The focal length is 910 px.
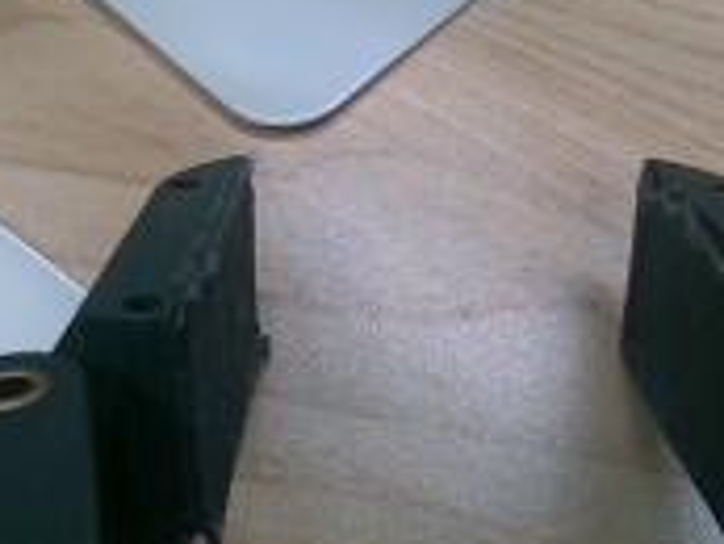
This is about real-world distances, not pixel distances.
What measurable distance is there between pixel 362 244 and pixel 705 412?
0.159 feet

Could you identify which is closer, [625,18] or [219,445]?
[219,445]

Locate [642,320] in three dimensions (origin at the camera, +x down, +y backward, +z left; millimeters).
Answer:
(5, -104, -32)

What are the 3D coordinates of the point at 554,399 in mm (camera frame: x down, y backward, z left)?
(15, -107, -22)

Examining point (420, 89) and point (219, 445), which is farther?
point (420, 89)

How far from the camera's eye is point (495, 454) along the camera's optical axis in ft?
0.341

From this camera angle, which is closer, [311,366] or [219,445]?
[219,445]

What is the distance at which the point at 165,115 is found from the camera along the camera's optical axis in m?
0.124

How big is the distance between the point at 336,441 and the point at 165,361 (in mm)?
39

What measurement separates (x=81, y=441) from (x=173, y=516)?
0.014 meters

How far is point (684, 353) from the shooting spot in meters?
0.084

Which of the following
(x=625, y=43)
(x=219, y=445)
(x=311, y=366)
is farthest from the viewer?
(x=625, y=43)

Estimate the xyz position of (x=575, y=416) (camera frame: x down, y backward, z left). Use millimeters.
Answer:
(16, -106, -25)

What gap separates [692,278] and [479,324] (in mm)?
33

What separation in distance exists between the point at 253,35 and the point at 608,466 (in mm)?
75

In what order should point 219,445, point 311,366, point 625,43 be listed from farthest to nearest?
1. point 625,43
2. point 311,366
3. point 219,445

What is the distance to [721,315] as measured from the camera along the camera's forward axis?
0.253 feet

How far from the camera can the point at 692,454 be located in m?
0.089

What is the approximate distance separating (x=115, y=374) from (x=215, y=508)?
0.61 inches

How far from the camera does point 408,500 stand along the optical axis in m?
0.102

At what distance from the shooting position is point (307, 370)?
0.355ft

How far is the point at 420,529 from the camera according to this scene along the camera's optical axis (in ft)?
0.330

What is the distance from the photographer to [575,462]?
103 mm
